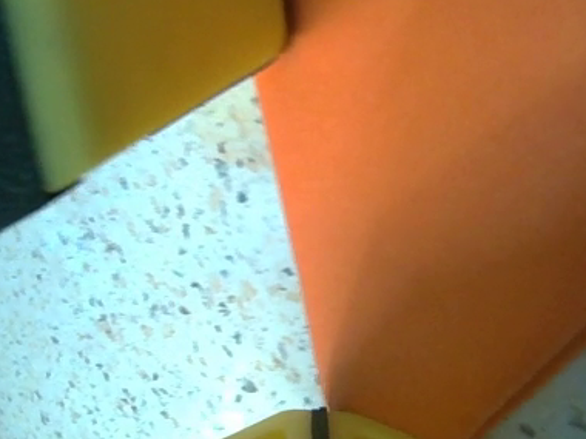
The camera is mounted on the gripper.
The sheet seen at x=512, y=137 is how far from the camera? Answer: 63 mm or so.
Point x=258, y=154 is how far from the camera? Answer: 94 mm or so.
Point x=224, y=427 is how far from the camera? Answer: 125 mm or so.
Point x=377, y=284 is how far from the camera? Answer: 82 mm or so.
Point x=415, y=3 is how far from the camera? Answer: 67 mm or so.
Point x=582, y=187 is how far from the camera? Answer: 60 mm or so.
